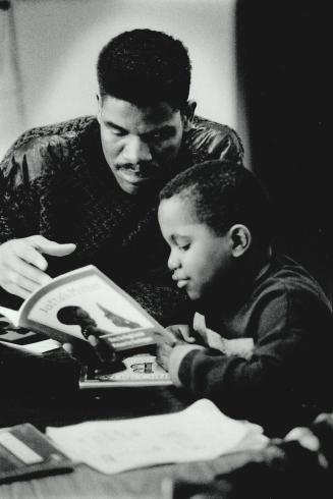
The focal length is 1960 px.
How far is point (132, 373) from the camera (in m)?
2.682
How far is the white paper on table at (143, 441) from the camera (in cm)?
250.5
